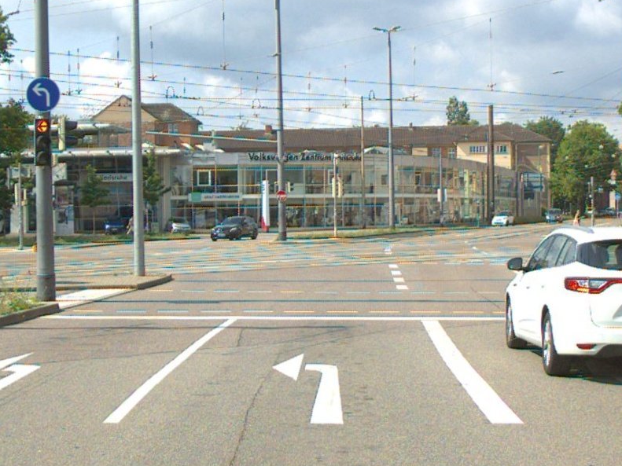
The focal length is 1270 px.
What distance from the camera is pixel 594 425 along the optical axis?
9.61 metres

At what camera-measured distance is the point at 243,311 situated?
20635 millimetres

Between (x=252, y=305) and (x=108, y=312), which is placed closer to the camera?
(x=108, y=312)

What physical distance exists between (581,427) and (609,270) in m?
2.75

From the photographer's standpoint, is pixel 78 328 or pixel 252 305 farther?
pixel 252 305

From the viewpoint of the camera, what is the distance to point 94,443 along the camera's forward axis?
27.8 feet

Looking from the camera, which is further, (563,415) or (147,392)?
(147,392)

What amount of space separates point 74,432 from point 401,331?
29.4 ft

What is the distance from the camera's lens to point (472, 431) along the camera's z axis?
360 inches

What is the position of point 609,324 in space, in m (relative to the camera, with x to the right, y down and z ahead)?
(2.76, 0.82, 11.81)

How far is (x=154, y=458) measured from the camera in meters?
8.06

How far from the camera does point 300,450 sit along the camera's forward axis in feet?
27.3

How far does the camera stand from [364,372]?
12.6 m

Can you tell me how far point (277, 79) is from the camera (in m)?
71.4

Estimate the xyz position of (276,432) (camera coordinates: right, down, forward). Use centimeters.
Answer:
(-25, 135, 905)

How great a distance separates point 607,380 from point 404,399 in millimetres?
2418

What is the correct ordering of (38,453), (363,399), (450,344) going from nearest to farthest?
1. (38,453)
2. (363,399)
3. (450,344)

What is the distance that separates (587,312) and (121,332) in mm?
6936

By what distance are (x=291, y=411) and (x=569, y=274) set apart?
3.56 metres

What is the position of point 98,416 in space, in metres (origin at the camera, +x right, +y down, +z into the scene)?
(-1.61, 1.33, 9.60)

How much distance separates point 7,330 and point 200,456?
30.5 feet

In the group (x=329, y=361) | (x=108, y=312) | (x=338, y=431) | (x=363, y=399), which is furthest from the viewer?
(x=108, y=312)

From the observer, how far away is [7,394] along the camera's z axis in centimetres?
1091
